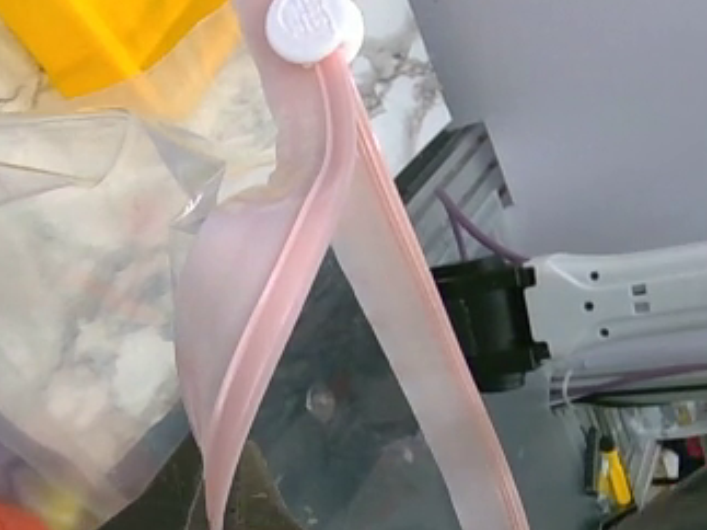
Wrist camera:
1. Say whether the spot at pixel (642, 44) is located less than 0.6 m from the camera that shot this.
No.
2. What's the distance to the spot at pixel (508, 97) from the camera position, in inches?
33.7 in.
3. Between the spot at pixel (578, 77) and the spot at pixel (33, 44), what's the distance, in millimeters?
535 mm.
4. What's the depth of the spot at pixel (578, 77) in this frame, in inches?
32.3 in.
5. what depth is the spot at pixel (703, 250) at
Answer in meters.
0.512 m.
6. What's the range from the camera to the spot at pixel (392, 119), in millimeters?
756 mm.
